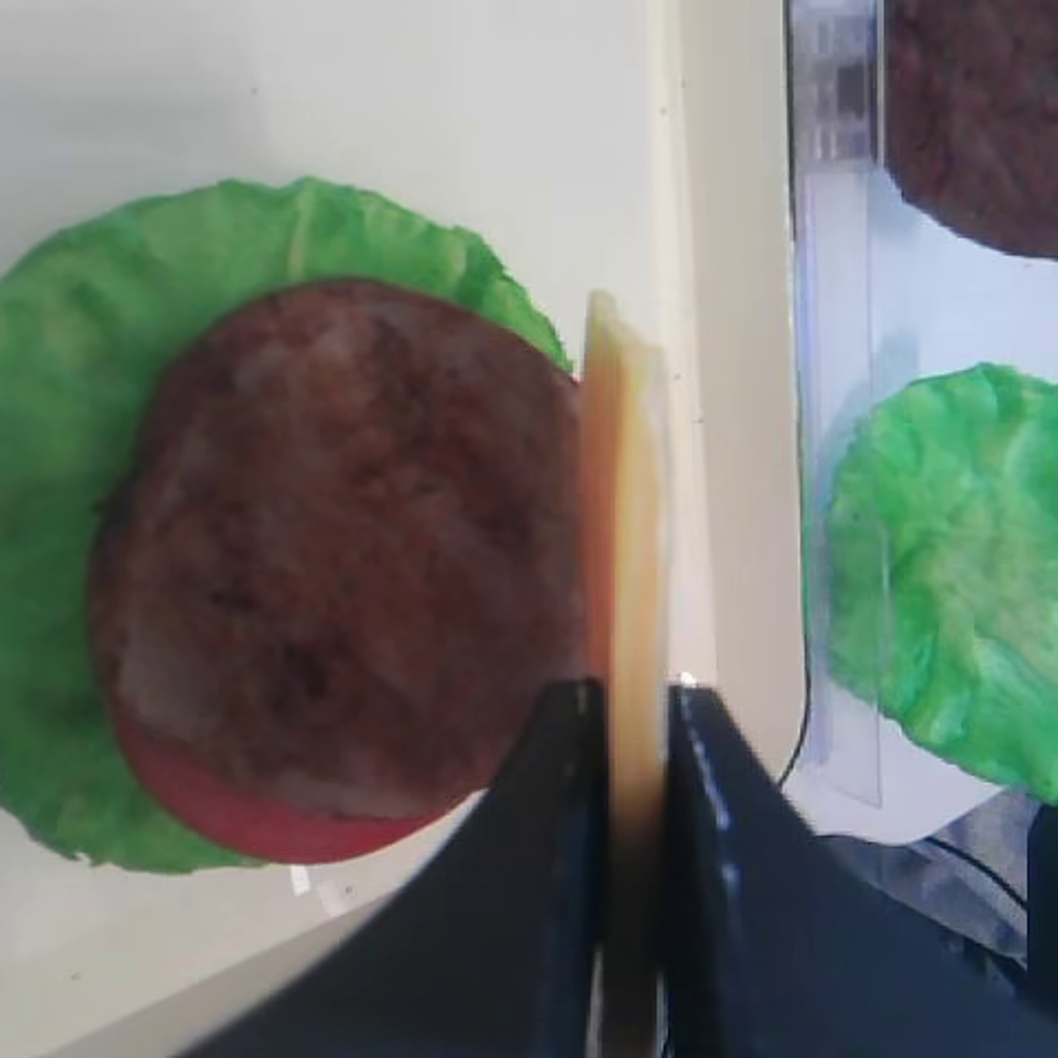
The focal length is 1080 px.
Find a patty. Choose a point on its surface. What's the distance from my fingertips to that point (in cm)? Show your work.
Where the fingertips would meet: pixel (633, 729), depth ~ 12.1 cm
Patty: pixel (336, 585), depth ~ 17.3 cm
Forward = object depth - fingertip depth = 17.3 - 12.1 = 5.2 cm
Right of the fingertips ~ -4.7 cm
Down from the fingertips ~ -1.1 cm
Distance = sqrt(forward**2 + right**2 + down**2) = sqrt(5.2**2 + (-4.7)**2 + (-1.1)**2) = 7.1 cm
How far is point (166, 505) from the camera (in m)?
0.16
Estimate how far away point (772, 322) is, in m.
0.25
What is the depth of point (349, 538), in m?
0.17
